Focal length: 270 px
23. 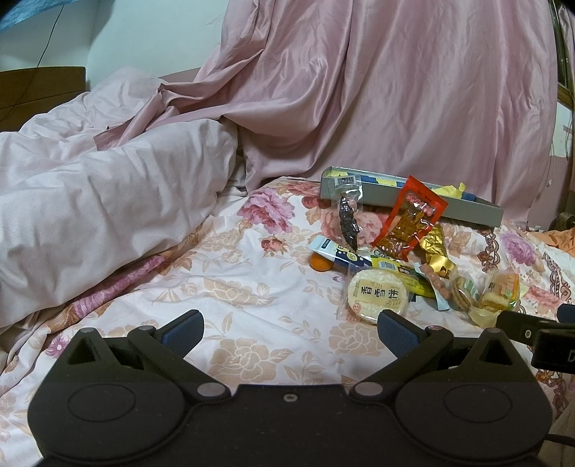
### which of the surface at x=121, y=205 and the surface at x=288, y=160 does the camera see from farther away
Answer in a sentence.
Of the pair the surface at x=121, y=205 and the surface at x=288, y=160, the one farther out is the surface at x=288, y=160.

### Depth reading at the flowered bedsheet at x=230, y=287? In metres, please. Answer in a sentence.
Along the camera's viewing axis, the flowered bedsheet at x=230, y=287 is 0.308 m out.

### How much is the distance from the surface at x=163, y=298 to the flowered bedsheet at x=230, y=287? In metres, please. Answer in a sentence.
The 3D distance between the surface at x=163, y=298 and the flowered bedsheet at x=230, y=287 comes to 0.081 m.

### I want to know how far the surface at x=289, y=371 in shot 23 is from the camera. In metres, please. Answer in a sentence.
The surface at x=289, y=371 in shot 23 appears at a camera distance of 0.215 m.

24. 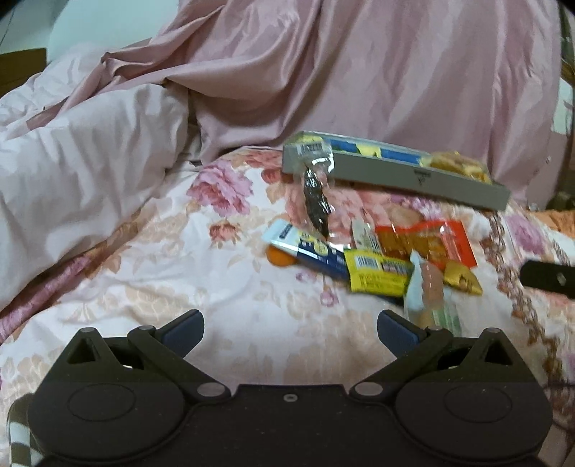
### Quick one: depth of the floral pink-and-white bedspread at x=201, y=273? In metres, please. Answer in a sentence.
The floral pink-and-white bedspread at x=201, y=273 lies at roughly 0.266 m from the camera.

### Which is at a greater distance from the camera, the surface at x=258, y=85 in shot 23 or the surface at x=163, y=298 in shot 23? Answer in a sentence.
Comparing the surface at x=163, y=298 in shot 23 and the surface at x=258, y=85 in shot 23, the more distant object is the surface at x=258, y=85 in shot 23.

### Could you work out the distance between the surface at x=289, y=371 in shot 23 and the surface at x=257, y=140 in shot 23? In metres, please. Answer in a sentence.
The surface at x=289, y=371 in shot 23 and the surface at x=257, y=140 in shot 23 sit about 0.485 m from each other.

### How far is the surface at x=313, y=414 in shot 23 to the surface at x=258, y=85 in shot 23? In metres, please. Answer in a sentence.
The Euclidean distance from the surface at x=313, y=414 in shot 23 to the surface at x=258, y=85 in shot 23 measures 0.697 m.

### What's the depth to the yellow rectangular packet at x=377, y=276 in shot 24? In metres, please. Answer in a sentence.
The photo places the yellow rectangular packet at x=377, y=276 in shot 24 at a depth of 0.252 m.

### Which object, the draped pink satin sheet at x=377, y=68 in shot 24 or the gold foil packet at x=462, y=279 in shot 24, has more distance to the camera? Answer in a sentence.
Of the two, the draped pink satin sheet at x=377, y=68 in shot 24 and the gold foil packet at x=462, y=279 in shot 24, the farther is the draped pink satin sheet.

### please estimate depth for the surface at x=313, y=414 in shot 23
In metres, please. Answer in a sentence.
Relative to the camera, the surface at x=313, y=414 in shot 23 sits at a depth of 0.052 m.

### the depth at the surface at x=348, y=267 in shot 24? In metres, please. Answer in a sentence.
The surface at x=348, y=267 in shot 24 appears at a camera distance of 0.260 m.

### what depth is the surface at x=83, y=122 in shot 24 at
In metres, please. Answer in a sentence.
The distance between the lens and the surface at x=83, y=122 in shot 24 is 0.208 m.

